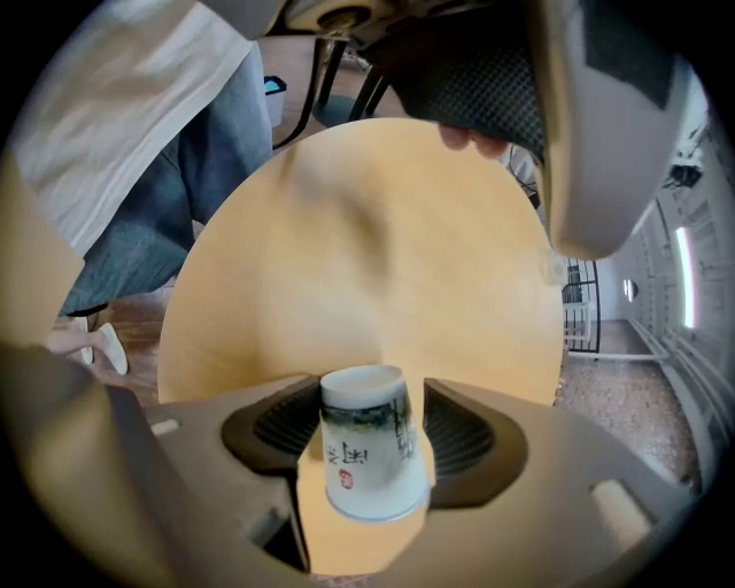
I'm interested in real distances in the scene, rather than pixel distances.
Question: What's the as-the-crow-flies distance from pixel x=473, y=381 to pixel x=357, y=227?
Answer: about 0.223 m

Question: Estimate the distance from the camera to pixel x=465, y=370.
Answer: about 0.181 m

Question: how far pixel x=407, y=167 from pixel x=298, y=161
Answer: about 0.120 m

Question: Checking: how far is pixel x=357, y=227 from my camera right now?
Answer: about 0.142 m

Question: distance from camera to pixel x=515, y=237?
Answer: about 0.276 m

